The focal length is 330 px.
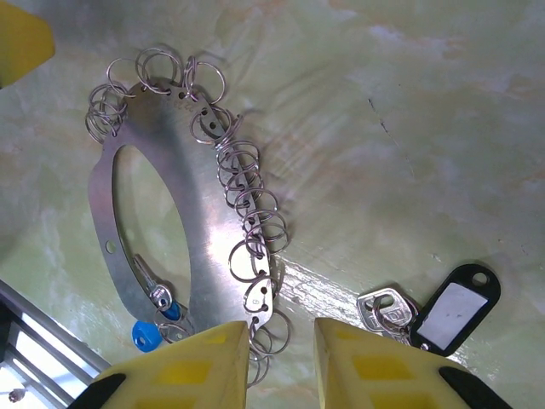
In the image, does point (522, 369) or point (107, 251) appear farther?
point (107, 251)

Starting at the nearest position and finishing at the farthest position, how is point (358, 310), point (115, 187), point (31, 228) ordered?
point (358, 310), point (115, 187), point (31, 228)

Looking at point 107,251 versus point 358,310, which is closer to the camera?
point 358,310

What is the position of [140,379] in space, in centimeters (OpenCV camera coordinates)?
(-2.6, 3.3, 6.2)

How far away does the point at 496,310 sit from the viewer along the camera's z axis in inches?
5.71

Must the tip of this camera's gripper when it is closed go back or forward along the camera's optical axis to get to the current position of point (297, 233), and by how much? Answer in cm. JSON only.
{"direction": "forward", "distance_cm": 8.4}

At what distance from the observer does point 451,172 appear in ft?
0.480

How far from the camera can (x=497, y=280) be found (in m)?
0.142

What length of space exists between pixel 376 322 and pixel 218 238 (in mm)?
97

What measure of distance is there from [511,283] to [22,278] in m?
0.336

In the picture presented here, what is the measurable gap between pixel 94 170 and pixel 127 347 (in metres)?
0.126

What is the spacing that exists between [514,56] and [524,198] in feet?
0.191

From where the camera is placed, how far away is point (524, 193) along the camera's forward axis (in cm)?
13.7

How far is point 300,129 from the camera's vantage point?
0.170 m

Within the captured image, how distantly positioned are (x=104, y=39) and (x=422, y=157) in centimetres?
20.7

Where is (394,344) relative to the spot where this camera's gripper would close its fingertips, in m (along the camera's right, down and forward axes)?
(0.025, -0.005, -0.019)

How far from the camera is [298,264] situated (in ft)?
0.584

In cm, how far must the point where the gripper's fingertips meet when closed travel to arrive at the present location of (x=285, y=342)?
10.1

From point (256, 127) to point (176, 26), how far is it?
0.258ft

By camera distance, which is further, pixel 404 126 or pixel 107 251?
pixel 107 251

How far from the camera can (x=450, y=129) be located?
0.145m

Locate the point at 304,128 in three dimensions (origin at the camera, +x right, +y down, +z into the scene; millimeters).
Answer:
(15, -39, 169)

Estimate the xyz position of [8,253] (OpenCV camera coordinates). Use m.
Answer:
(-0.222, 0.040, 0.273)

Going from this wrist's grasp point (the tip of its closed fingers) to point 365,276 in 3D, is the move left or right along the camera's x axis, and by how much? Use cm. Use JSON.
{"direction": "right", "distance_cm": 4.4}

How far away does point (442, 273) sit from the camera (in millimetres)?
152

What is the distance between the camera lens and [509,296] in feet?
0.468

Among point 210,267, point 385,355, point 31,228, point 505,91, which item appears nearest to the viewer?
point 385,355
